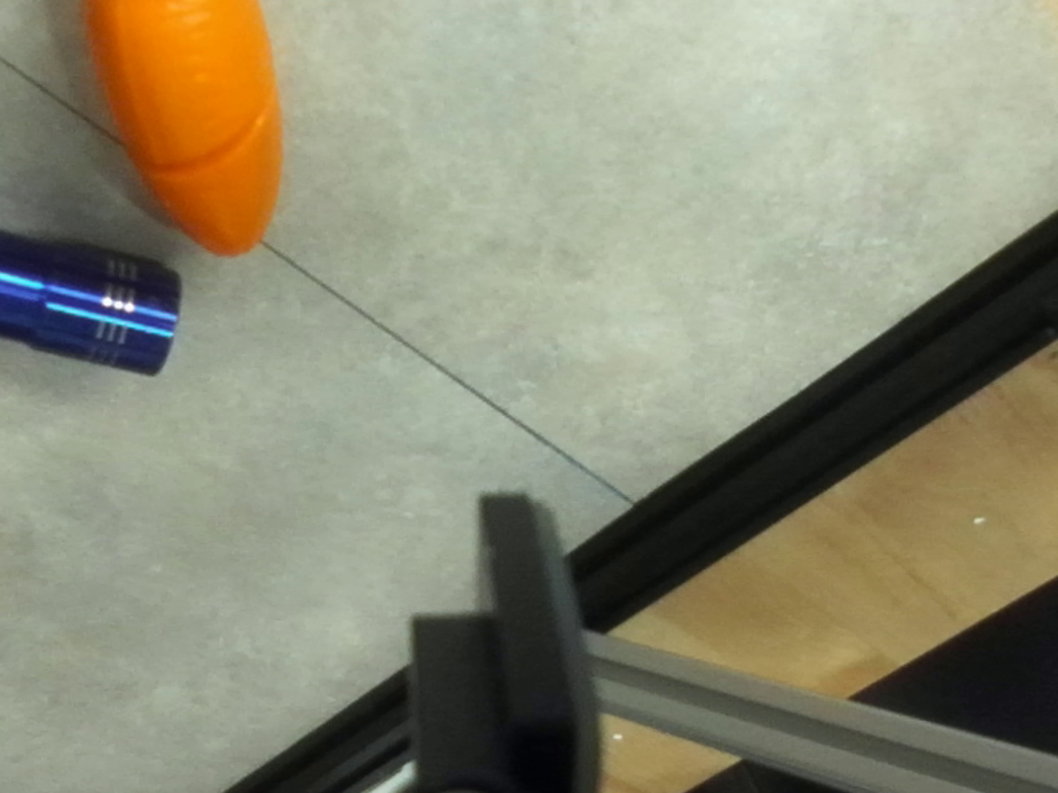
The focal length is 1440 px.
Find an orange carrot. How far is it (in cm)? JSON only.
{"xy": [190, 83], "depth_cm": 27.1}
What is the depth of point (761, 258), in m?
0.363
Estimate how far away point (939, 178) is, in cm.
35.2
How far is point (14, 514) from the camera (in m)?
0.391
